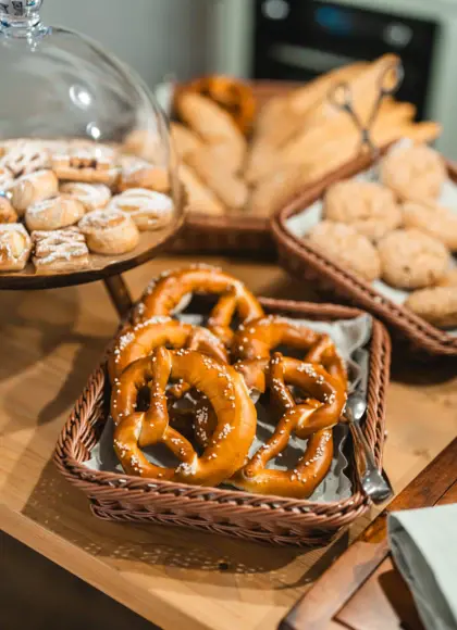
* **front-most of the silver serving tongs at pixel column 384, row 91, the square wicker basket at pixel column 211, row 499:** square wicker basket
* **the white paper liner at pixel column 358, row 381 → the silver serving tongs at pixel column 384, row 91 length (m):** 0.55
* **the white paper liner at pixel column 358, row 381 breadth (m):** 0.30
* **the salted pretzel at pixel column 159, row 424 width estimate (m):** 0.14
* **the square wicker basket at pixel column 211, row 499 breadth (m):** 0.30
